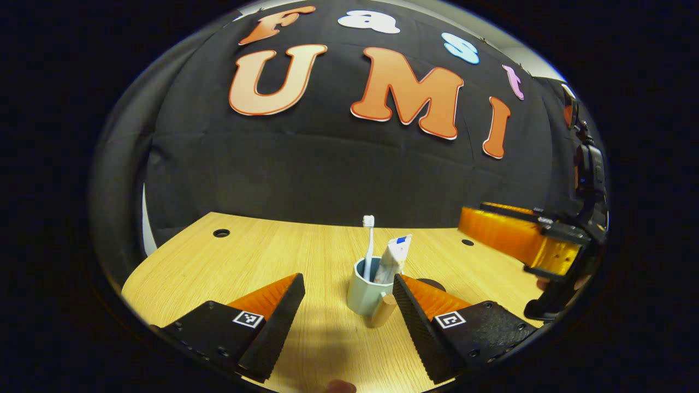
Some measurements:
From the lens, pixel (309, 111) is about 0.467 meters away.
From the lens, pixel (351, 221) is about 0.621 meters away.
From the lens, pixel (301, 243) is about 0.488 meters away.
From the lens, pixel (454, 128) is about 0.523 meters away.
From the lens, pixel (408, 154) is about 0.552 meters away.
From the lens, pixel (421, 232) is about 0.622 meters away.
